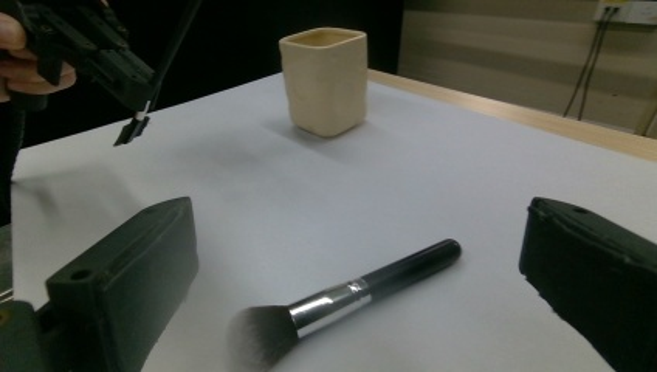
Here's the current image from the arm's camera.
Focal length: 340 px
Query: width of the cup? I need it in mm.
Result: ~95mm.
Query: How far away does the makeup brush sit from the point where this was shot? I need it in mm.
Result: ~185mm.
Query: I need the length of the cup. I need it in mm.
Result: ~138mm.
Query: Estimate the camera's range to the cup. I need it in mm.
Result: ~346mm.
